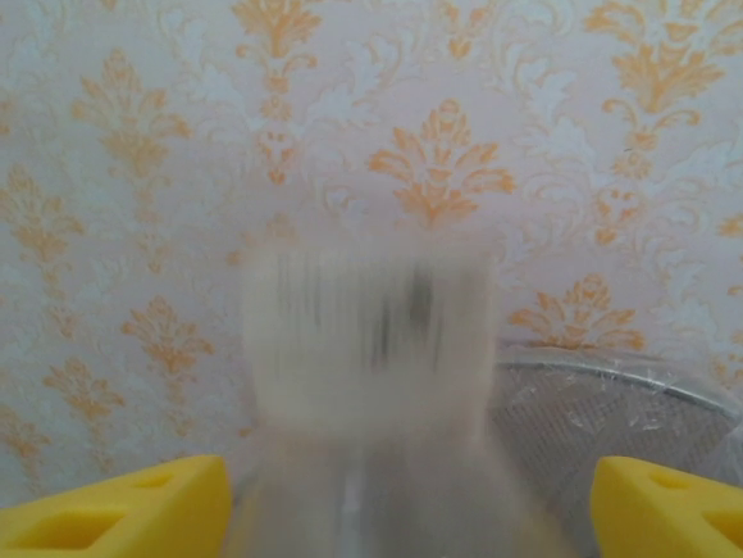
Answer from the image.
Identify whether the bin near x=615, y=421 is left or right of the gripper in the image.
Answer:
right
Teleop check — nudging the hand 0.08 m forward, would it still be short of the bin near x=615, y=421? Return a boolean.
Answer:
true
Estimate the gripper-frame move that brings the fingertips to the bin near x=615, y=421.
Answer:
right: 0.090 m; down: 0.074 m; forward: 0.105 m
